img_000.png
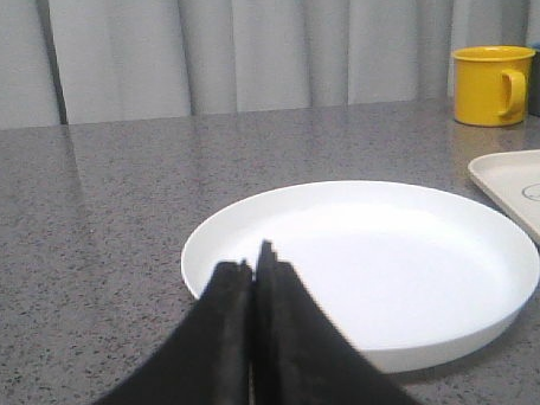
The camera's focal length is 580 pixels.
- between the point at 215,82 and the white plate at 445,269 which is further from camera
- the point at 215,82
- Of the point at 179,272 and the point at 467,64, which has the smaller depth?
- the point at 179,272
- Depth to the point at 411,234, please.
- ~366 millimetres
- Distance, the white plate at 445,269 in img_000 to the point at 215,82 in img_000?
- ~444 millimetres
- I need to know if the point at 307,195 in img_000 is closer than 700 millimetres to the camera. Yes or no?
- yes
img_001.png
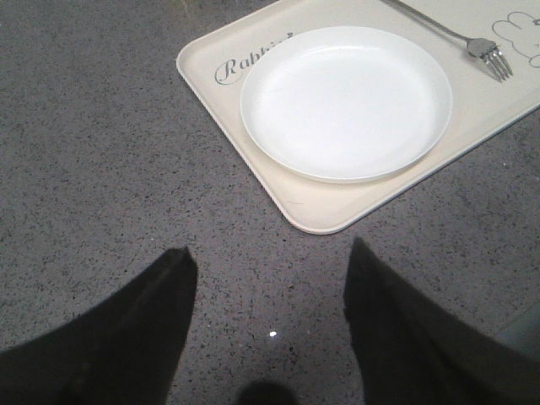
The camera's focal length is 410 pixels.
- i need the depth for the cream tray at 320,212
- ~327 millimetres
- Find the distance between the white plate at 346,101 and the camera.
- ~385 millimetres
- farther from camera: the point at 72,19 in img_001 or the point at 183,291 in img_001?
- the point at 72,19 in img_001
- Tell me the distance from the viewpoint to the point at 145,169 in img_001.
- ~372 millimetres
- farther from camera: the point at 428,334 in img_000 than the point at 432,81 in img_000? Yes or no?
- no
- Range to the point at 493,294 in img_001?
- ~280 millimetres
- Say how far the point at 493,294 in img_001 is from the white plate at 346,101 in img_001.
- ~200 millimetres
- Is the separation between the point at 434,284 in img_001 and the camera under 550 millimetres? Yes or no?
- yes
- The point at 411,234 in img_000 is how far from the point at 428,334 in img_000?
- ~102 millimetres
